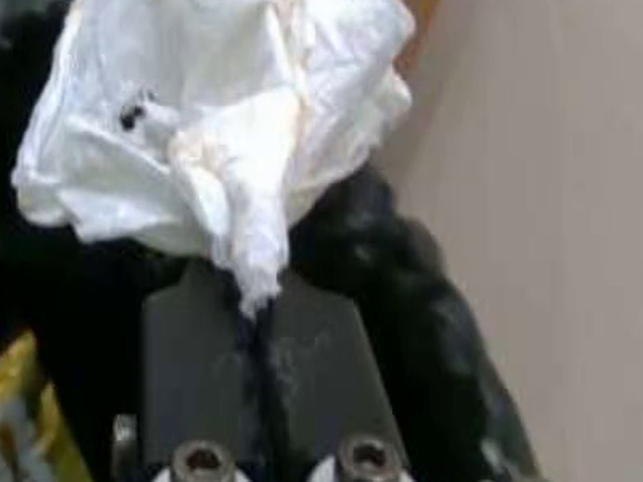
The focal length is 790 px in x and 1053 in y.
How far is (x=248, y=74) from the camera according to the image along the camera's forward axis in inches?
4.96

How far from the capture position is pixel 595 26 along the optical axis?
29.44 inches

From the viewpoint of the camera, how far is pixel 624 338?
2.440ft

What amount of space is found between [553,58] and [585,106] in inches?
1.70

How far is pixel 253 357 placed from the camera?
11.3cm

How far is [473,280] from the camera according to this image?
2.645 feet

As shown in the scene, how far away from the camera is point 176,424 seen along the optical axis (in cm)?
9.9

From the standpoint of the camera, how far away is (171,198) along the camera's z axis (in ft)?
0.40

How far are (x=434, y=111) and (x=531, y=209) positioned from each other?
118 millimetres

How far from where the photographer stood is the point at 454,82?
0.81m

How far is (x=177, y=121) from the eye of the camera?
12.5cm

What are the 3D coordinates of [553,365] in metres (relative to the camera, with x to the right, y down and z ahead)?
(0.204, 0.086, 0.772)

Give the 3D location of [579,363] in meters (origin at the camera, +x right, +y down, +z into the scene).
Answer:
(0.223, 0.084, 0.762)

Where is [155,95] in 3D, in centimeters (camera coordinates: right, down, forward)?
(-2.7, -1.8, 12.7)
